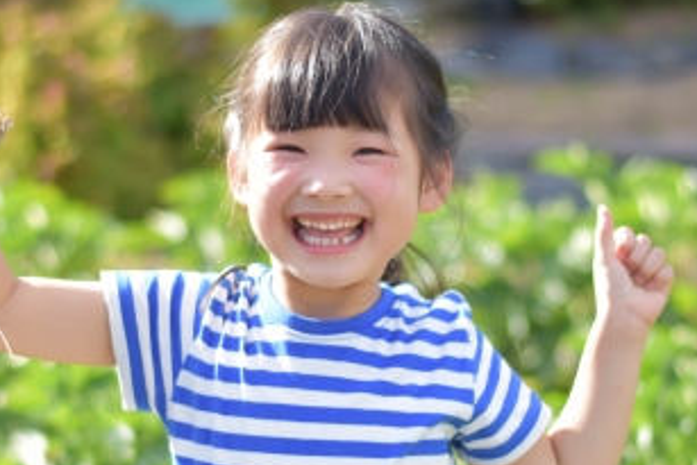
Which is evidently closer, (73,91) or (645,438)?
(645,438)

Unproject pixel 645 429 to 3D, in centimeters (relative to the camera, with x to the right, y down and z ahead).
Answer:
(50, 33, 295)

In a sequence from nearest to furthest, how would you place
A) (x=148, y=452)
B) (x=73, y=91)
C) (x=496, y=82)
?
(x=148, y=452) < (x=73, y=91) < (x=496, y=82)

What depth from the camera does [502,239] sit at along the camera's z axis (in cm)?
380

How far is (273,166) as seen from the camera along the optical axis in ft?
5.74

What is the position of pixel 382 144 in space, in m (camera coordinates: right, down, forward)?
(0.03, -0.09, 1.76)

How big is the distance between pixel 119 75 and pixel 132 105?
0.14 meters

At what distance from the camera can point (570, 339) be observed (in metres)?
3.52

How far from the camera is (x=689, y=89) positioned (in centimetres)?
907

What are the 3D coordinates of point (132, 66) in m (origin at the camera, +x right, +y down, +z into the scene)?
(-0.71, -0.54, 5.79)

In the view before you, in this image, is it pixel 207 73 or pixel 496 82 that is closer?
pixel 207 73

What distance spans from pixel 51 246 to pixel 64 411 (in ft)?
3.57

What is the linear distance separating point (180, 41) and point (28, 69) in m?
1.12

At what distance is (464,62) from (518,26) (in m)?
1.73

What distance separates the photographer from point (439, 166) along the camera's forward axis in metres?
1.85

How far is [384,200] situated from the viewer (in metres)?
1.75

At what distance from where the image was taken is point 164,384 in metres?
1.83

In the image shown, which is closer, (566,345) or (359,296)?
(359,296)

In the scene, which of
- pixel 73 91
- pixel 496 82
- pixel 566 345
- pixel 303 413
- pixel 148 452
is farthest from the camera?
pixel 496 82

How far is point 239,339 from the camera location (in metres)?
1.81

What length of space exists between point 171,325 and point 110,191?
3.79 meters

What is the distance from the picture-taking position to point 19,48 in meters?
5.47

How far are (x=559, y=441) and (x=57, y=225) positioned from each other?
2485 mm
